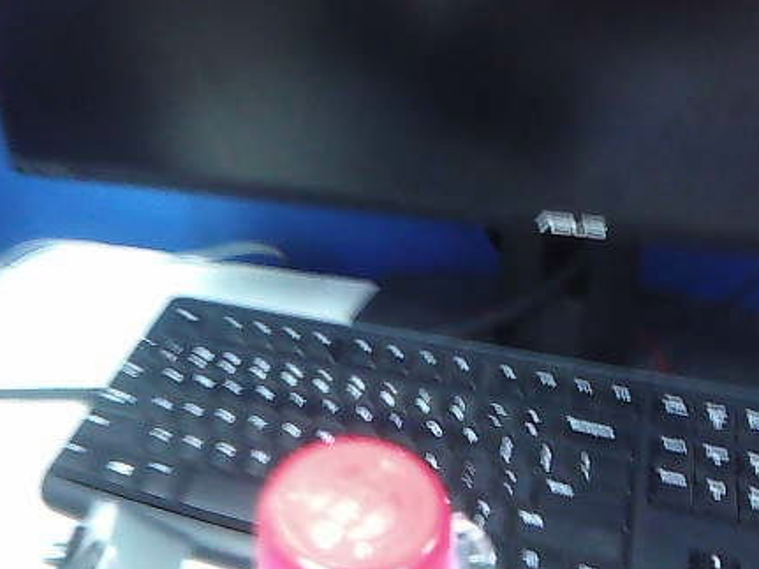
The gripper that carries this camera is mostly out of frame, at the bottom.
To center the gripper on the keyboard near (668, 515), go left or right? Right
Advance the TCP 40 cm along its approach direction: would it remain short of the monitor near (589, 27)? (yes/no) No
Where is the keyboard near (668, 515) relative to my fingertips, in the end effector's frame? Right: 14.6 cm, down: 21.8 cm, forward: 18.6 cm
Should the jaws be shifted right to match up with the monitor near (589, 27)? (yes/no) Yes
